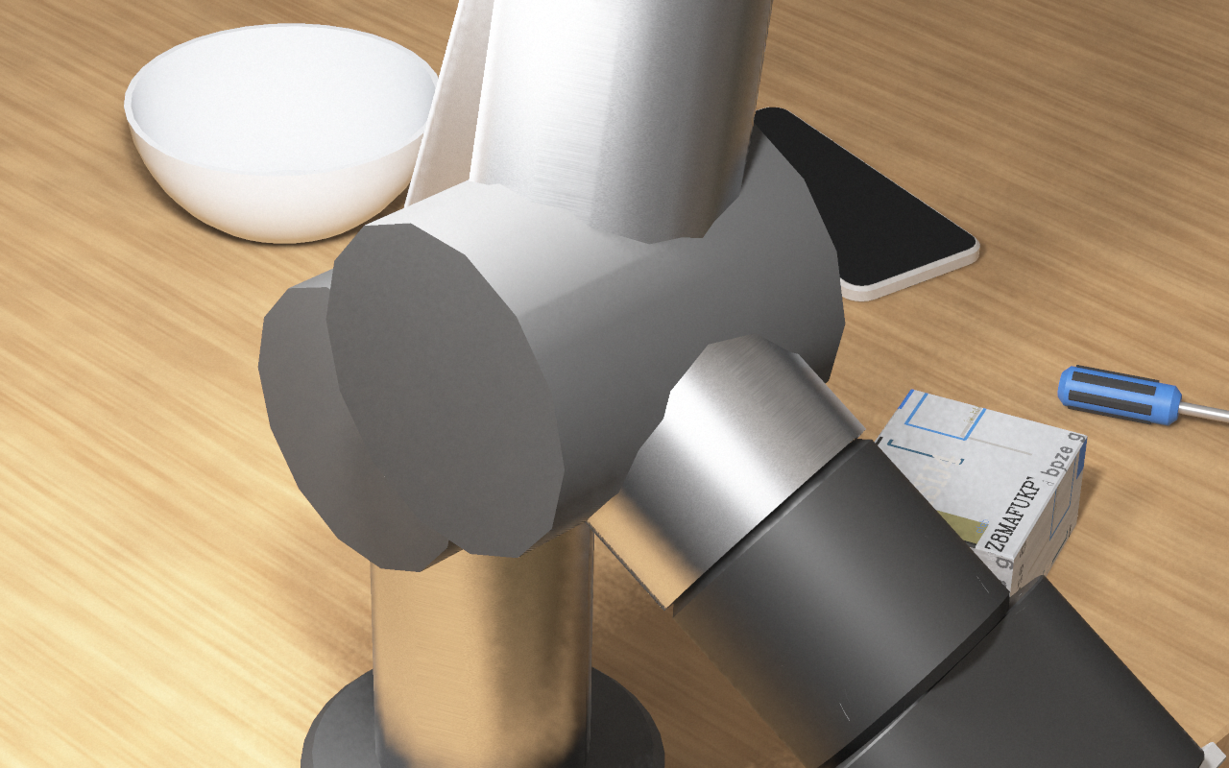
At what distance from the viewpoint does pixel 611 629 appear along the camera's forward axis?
1153mm

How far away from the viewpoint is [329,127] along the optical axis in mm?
1428

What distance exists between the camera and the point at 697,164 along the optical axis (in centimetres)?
78.6

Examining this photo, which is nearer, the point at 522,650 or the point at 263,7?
the point at 522,650

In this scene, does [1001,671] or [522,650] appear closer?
[1001,671]

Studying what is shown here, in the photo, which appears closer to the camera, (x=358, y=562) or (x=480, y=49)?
(x=480, y=49)

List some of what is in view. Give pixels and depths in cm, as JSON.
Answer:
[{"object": "screwdriver", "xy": [1127, 396], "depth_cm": 126.2}]

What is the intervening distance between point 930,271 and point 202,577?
1.192 ft

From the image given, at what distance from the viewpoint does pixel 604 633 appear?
1.151 m

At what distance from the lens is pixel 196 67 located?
4.633ft

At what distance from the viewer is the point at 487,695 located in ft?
3.231

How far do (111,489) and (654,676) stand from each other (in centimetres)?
23.7

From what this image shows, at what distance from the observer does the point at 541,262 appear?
77.0cm

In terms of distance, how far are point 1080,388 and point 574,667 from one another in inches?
13.60

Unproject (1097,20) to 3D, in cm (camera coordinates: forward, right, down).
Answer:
(156.6, 24.1, -18.1)

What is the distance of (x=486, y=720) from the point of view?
39.00 inches

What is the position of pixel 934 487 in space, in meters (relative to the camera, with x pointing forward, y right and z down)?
(1.157, 0.118, 0.038)

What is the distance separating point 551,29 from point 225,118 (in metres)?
0.666
